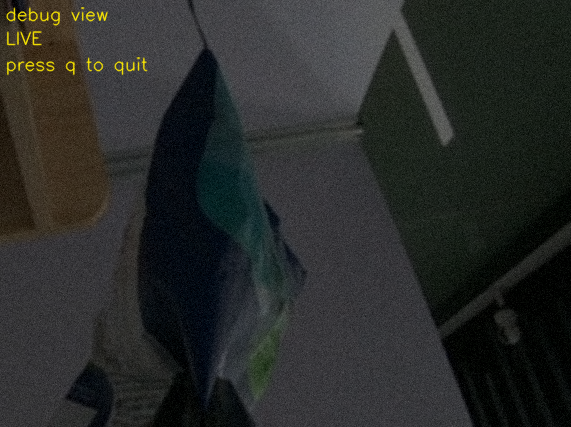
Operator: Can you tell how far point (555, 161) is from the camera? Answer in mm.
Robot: 2699
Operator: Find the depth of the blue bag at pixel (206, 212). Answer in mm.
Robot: 150
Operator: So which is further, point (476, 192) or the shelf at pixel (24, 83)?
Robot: point (476, 192)
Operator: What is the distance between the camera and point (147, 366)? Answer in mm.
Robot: 153
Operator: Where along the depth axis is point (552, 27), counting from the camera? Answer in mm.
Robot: 2016
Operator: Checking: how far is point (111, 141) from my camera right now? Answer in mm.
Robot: 1070
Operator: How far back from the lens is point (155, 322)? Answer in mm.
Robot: 146
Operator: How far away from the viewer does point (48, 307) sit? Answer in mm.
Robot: 955
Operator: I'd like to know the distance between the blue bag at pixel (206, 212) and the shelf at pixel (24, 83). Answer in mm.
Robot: 344
